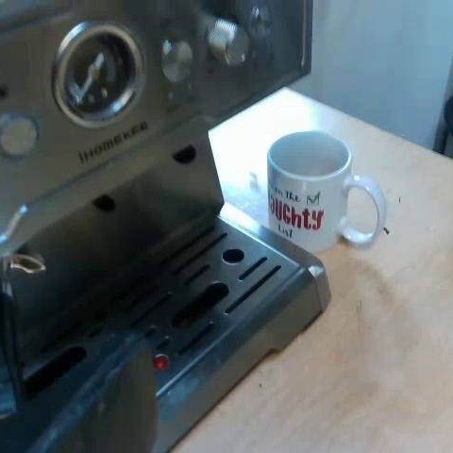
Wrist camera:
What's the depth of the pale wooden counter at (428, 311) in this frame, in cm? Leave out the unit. 52.5
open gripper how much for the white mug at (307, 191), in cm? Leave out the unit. 10.8
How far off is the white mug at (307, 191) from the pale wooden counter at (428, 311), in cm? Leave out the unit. 15.7
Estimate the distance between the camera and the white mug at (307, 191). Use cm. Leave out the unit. 51.7
